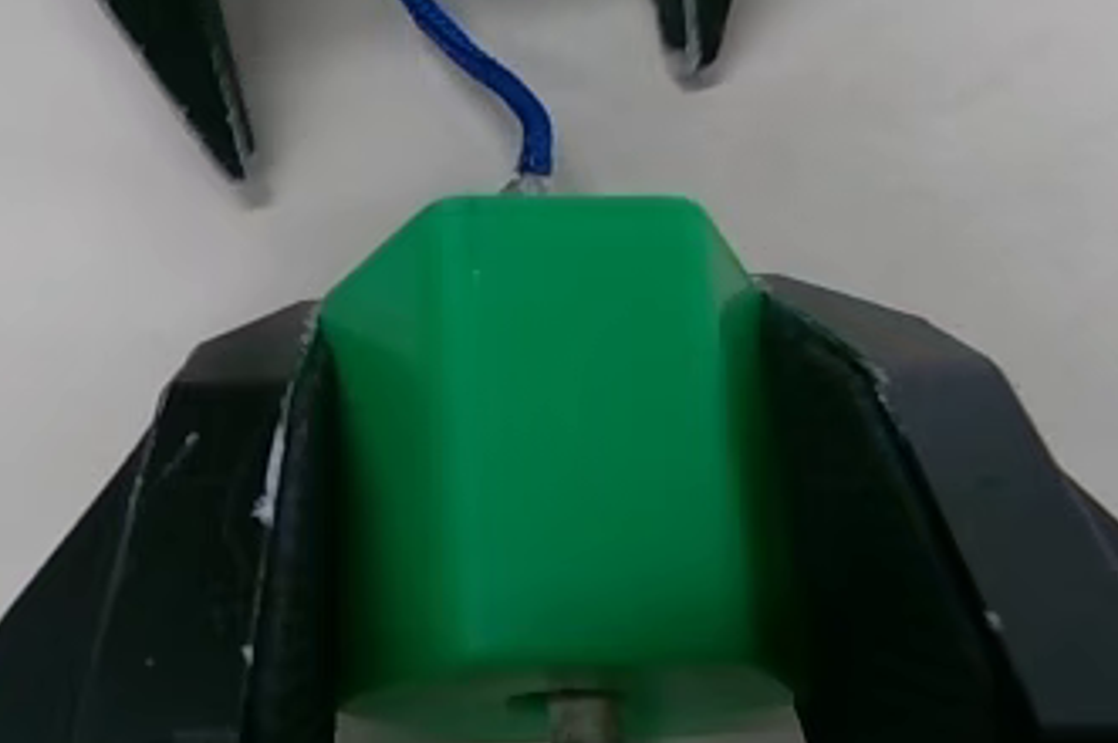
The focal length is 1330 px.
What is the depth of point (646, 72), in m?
0.121
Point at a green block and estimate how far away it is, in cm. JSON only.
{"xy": [545, 356], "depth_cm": 7.7}
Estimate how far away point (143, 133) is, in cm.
12.2
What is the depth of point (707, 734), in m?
0.090
